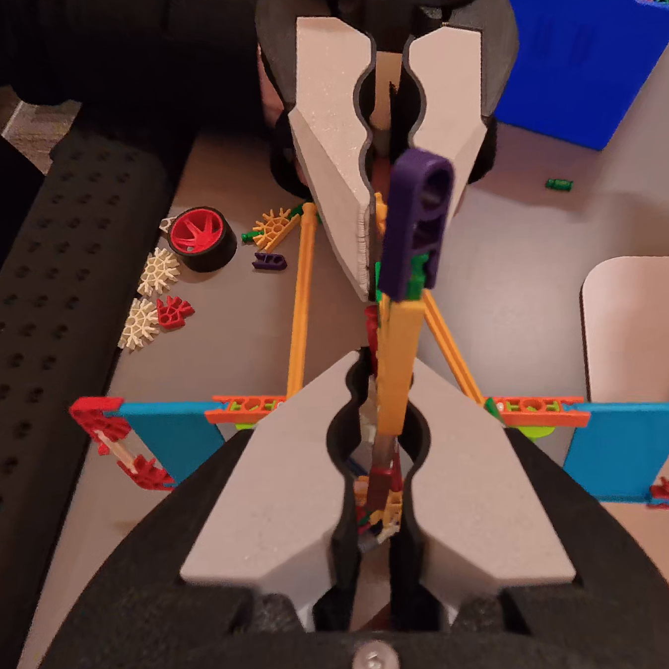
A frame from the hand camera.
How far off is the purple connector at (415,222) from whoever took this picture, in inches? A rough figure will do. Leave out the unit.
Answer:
3
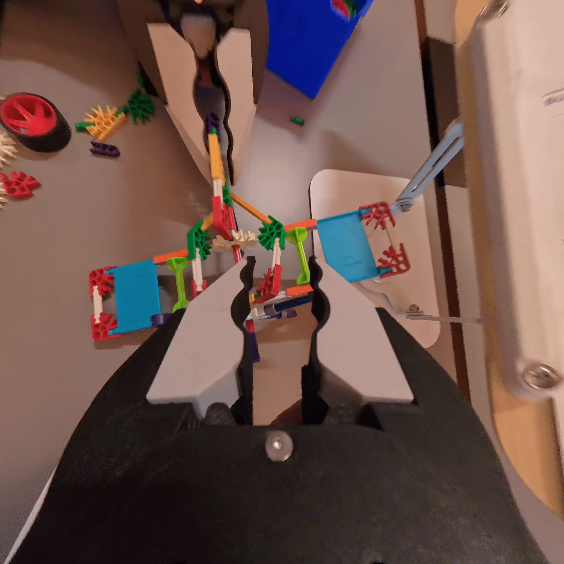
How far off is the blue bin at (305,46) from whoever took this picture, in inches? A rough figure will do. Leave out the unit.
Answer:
10
